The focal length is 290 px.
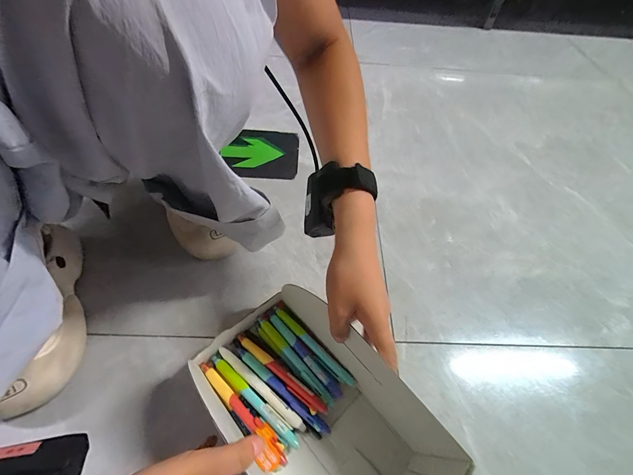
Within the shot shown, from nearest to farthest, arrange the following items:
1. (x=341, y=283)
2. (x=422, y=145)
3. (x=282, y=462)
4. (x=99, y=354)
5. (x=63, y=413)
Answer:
1. (x=341, y=283)
2. (x=282, y=462)
3. (x=63, y=413)
4. (x=99, y=354)
5. (x=422, y=145)

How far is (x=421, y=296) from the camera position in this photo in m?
0.456

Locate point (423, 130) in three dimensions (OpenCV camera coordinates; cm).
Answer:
(26.9, -26.9, 73.0)

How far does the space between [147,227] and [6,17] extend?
13.95 inches

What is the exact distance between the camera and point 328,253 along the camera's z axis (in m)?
0.476

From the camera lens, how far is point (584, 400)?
38.2 cm

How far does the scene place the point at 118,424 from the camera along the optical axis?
0.336m

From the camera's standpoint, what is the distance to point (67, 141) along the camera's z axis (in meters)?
0.194

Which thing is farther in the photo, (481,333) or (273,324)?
(481,333)

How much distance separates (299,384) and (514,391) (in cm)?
28.4

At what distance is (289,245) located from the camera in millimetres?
487

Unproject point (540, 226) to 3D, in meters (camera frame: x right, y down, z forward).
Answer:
(0.431, -0.020, 0.559)

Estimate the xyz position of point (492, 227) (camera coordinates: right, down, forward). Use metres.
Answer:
(0.338, -0.019, 0.558)

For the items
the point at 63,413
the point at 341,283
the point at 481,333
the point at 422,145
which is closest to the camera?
the point at 341,283

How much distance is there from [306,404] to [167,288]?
0.252m

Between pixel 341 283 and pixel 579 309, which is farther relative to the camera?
pixel 579 309

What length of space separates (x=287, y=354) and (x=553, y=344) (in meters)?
0.388

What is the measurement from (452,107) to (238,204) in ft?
2.680

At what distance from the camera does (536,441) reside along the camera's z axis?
35.1 centimetres

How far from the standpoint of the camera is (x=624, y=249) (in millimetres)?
551

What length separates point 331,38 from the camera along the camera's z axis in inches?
11.39

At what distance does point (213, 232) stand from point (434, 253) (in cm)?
36.9

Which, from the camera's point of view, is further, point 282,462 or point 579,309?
point 579,309
